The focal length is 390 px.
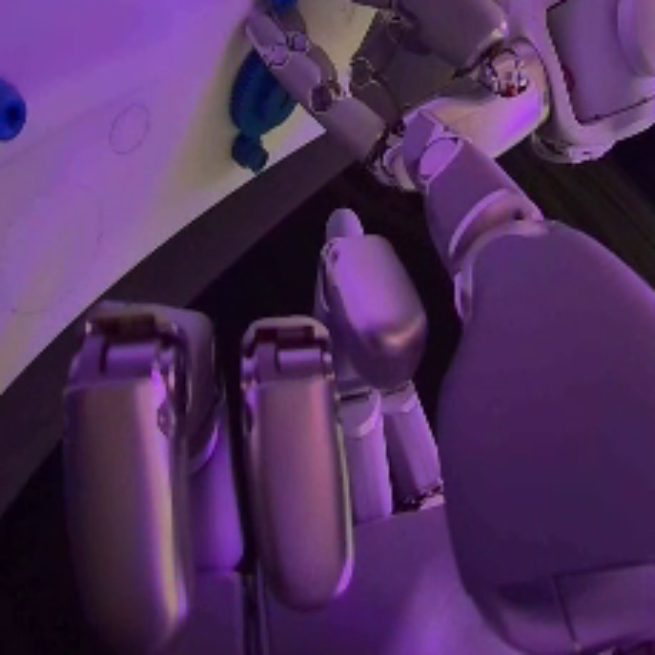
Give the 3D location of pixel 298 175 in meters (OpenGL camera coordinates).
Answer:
(-0.034, 0.127, -0.407)

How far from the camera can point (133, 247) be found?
0.775ft

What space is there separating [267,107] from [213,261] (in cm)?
14.2

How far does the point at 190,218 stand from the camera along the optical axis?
0.28 m

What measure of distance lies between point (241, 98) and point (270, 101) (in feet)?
0.06

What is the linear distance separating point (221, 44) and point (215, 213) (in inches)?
4.90

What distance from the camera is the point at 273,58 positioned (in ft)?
0.64

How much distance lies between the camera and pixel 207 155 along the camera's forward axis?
0.25 meters

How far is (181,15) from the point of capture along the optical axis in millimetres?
160

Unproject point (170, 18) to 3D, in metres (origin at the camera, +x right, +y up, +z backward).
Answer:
(-0.081, 0.109, -0.157)

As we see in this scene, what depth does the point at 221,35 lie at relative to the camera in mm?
190

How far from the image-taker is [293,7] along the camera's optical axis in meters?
0.20

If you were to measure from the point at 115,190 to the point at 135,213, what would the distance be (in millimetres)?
25

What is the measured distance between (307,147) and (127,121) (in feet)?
0.76

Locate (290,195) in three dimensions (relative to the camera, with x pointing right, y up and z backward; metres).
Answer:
(-0.043, 0.113, -0.421)

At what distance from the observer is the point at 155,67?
0.554 feet

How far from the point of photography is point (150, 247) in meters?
0.25
